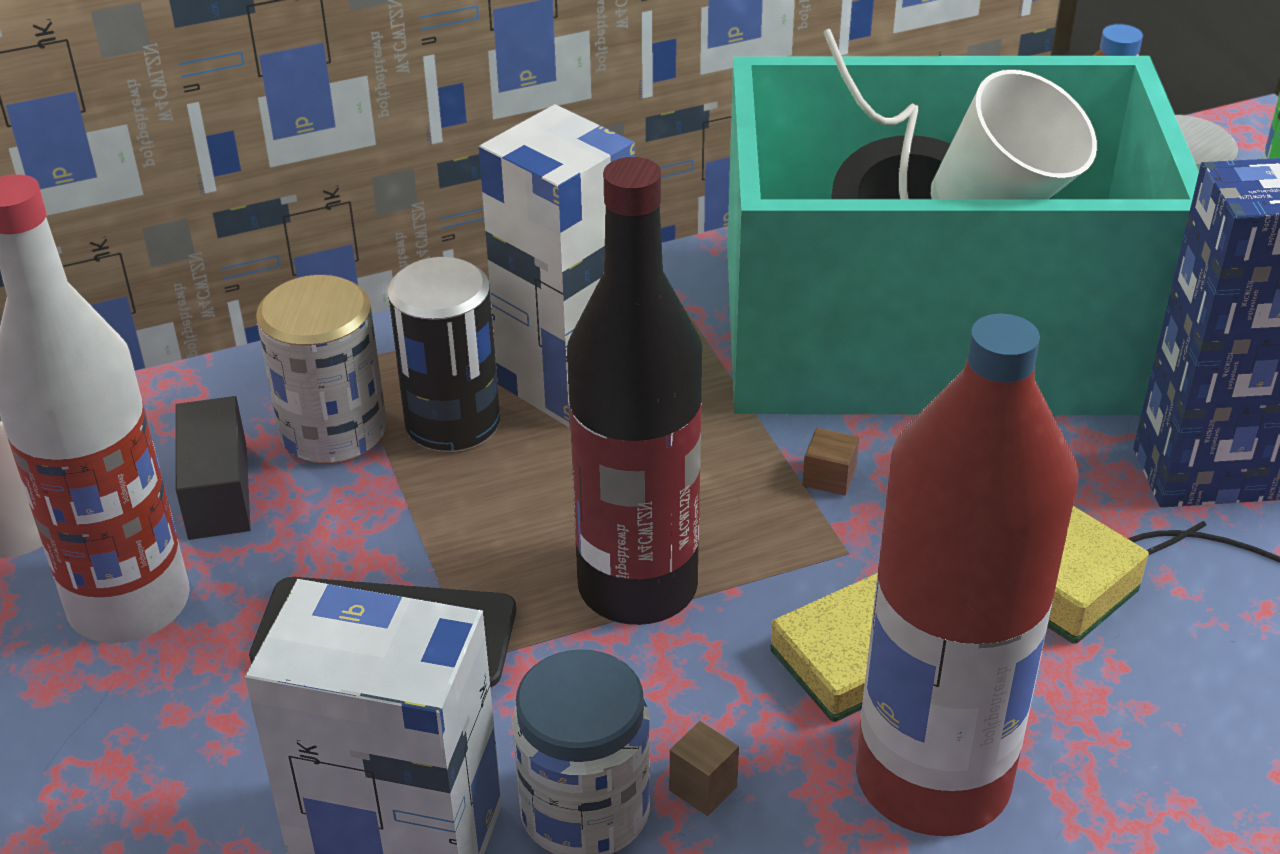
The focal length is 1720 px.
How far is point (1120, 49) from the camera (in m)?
1.325
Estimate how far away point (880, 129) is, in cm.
127.2
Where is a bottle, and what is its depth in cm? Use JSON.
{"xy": [81, 440], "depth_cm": 94.8}
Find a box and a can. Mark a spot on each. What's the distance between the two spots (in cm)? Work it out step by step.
Box: at (212, 468), depth ~ 110.3 cm
Can: at (322, 368), depth ~ 111.4 cm
Offset across the image ~ 9.4 cm
Depth offset = 111.4 - 110.3 = 1.1 cm
Total distance = sqrt(offset across the image**2 + depth offset**2) = sqrt(9.4**2 + 1.1**2) = 9.5 cm
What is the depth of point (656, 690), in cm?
101.8
